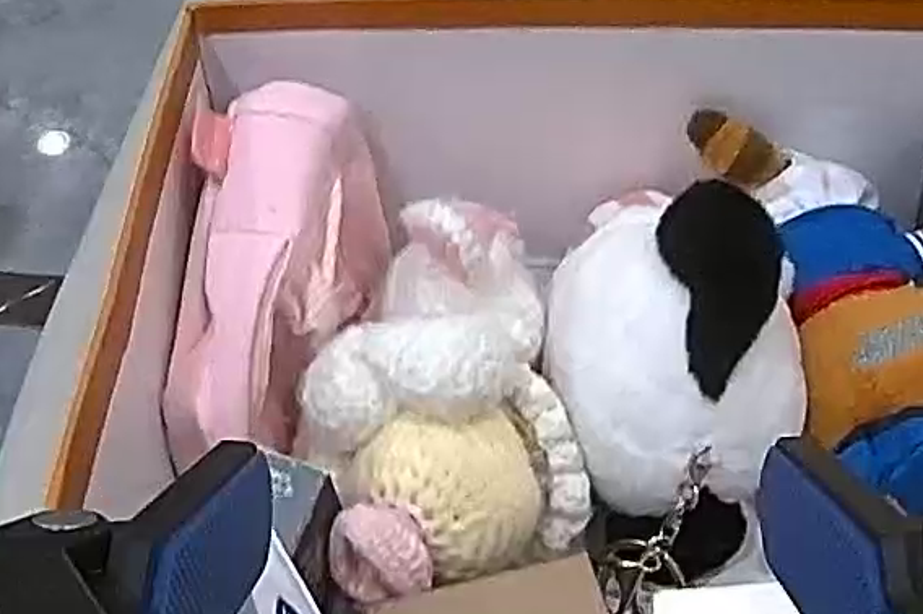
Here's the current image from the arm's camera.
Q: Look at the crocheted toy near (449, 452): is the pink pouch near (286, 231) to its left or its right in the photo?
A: left
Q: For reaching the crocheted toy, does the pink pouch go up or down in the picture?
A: down
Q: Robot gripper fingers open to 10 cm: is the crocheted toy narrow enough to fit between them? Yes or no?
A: yes
